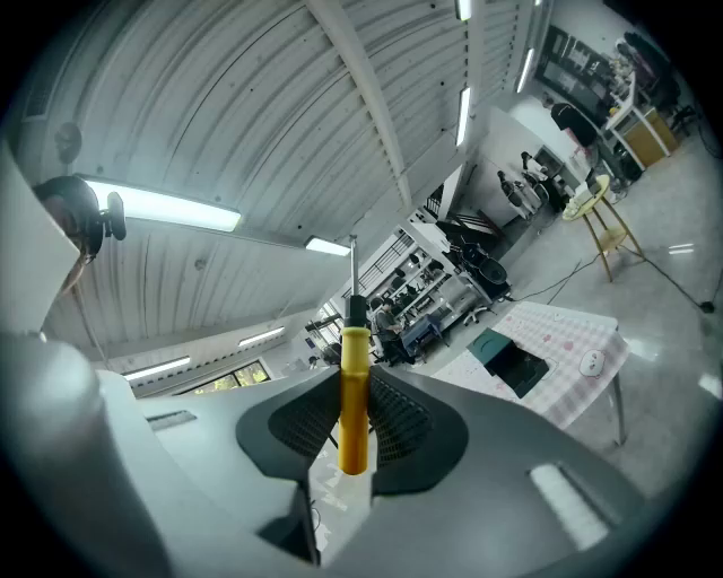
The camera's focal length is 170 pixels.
How far does the point at (x=233, y=254) sit from the point at (x=389, y=352)?
A. 21.1 feet
B. 12.0 feet
C. 6.8 feet
Answer: B. 12.0 feet
Which one's nearer, the point at (x=384, y=359) or the point at (x=209, y=255)?
A. the point at (x=384, y=359)
B. the point at (x=209, y=255)
Answer: B. the point at (x=209, y=255)
What's the depth of the point at (x=233, y=254) in this frame?
A. 3.3 feet
B. 5.9 feet
C. 1.8 feet
D. 1.0 feet
Answer: B. 5.9 feet
Tell me which of the point at (x=493, y=221) and the point at (x=389, y=200) sits nearer to the lens.
A. the point at (x=493, y=221)
B. the point at (x=389, y=200)
Answer: B. the point at (x=389, y=200)
